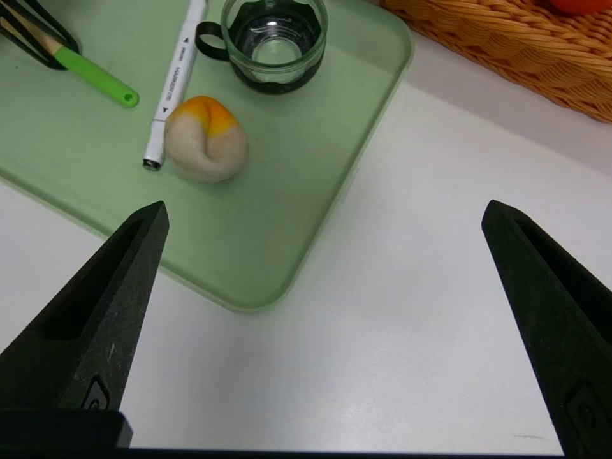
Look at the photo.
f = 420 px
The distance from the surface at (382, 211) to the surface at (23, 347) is two hundred eighty millimetres.
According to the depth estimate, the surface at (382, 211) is three hundred twenty-three millimetres from the camera.
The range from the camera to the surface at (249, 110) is three hundred thirty-four millimetres.
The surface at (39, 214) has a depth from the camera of three hundred fourteen millimetres.
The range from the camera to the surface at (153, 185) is three hundred twenty millimetres.
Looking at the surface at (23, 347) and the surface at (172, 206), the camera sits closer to the surface at (23, 347).
